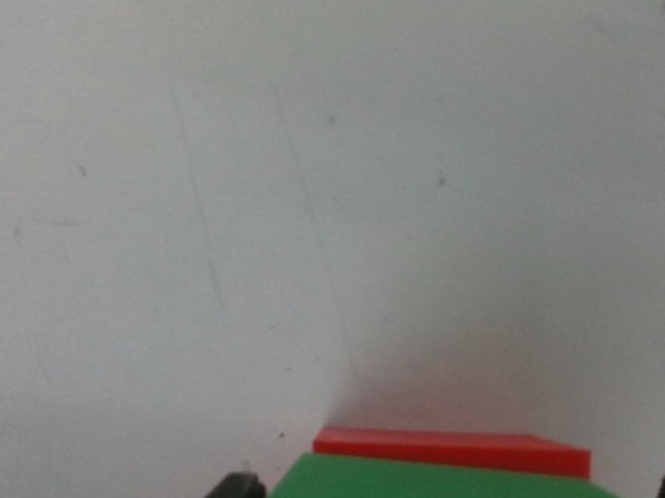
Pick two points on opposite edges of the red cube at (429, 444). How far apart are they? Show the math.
Real span ~ 6.3 cm
Endpoints: (319, 434), (590, 460)
Apparent span = sqrt((590 - 319)**2 + (460 - 434)**2) = 272 px
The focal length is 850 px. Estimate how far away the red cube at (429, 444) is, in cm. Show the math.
Distance = focal length * real span / apparent span = 850 * 6.3 / 272 = 19.7 cm
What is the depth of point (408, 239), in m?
0.202
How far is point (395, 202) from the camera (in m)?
0.202
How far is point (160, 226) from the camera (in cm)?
19.6
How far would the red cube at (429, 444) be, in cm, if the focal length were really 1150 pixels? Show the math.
Distance = focal length * real span / apparent span = 1150 * 6.3 / 272 = 26.6 cm
